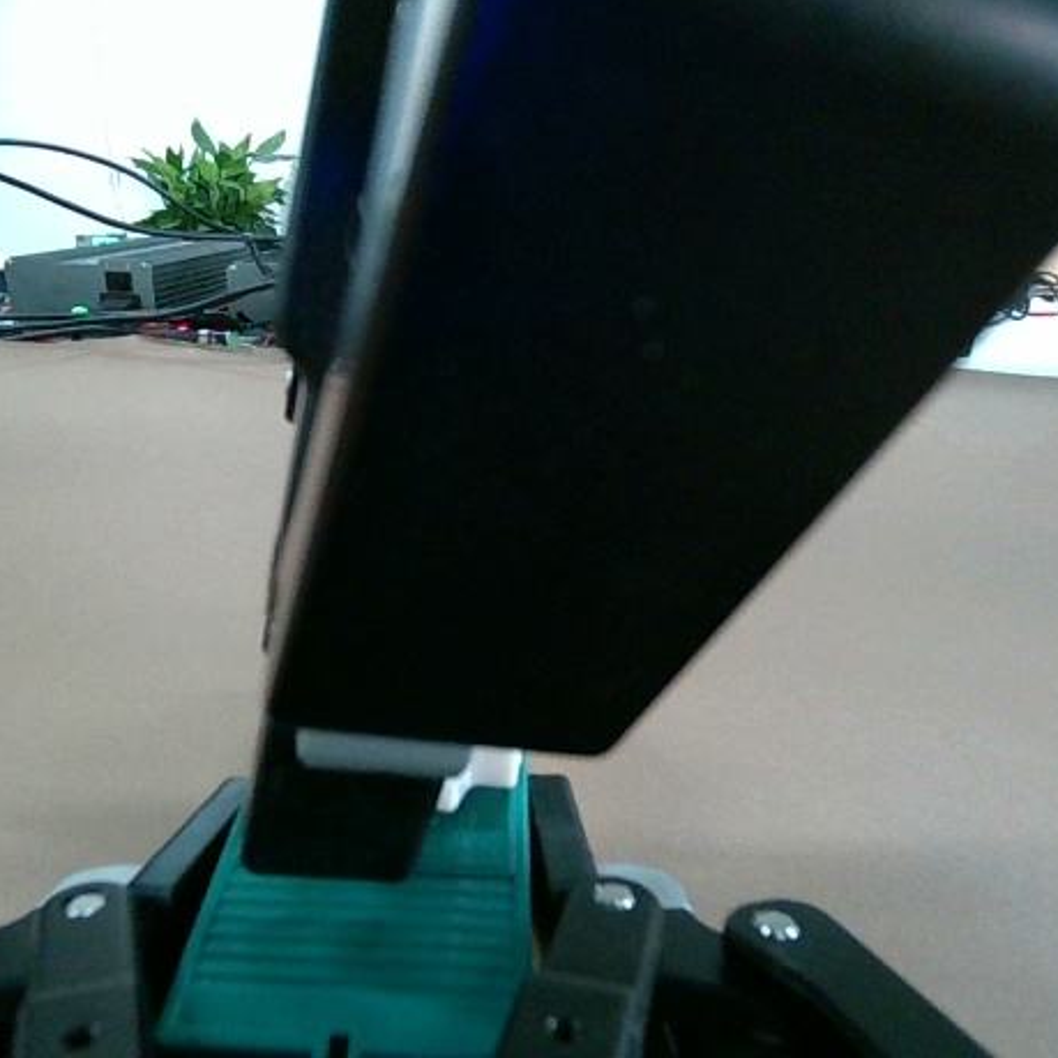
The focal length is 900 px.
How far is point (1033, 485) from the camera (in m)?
0.382
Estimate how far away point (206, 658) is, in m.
0.237
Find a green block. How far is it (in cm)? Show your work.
Location: (316, 966)
Opposite edges: (199, 918), (529, 918)
Apparent size = 529 - 199 = 330 px
Actual size ~ 4.3 cm
Depth = focal length * actual size / apparent size = 900 * 4.3 / 330 = 11.7 cm
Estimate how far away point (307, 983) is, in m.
0.107
